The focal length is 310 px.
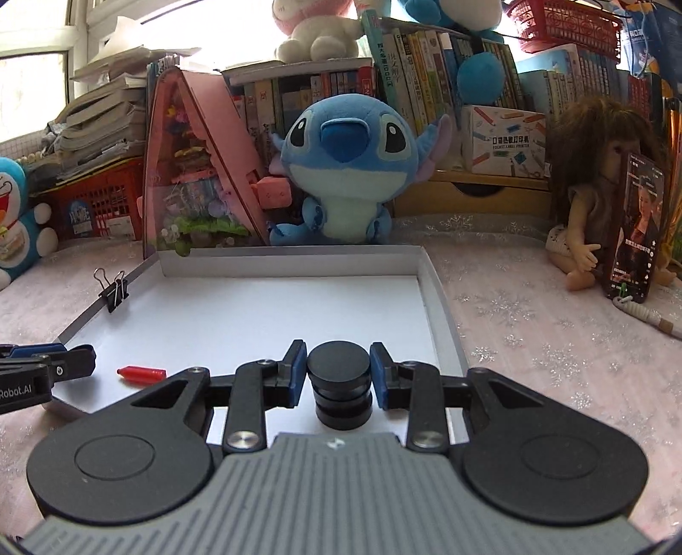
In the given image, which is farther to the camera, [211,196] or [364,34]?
[364,34]

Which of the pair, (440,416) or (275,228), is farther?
(275,228)

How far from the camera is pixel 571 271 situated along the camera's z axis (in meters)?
0.27

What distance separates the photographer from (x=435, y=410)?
6.8cm

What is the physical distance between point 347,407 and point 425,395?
7.5 centimetres

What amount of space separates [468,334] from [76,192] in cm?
65.6

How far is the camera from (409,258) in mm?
312

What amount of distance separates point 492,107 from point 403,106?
0.13 metres

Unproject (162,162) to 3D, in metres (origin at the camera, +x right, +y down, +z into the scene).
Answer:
(-0.210, -0.131, 0.324)

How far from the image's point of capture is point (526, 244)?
1.225 feet

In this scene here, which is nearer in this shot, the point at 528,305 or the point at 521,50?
the point at 528,305

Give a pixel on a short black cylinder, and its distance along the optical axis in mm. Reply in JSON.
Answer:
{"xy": [343, 407], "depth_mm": 141}

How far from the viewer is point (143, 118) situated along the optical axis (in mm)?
394

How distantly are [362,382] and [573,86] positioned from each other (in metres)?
0.51

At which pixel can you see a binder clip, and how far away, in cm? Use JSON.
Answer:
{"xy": [113, 290], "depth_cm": 25.6}

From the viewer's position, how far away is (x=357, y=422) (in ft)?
0.49

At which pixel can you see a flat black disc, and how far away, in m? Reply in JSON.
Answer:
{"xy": [338, 363], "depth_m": 0.138}

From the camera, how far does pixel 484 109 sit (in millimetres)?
356

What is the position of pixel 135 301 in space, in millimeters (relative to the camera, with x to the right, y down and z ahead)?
(-214, 32, 288)

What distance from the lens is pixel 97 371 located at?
0.648ft
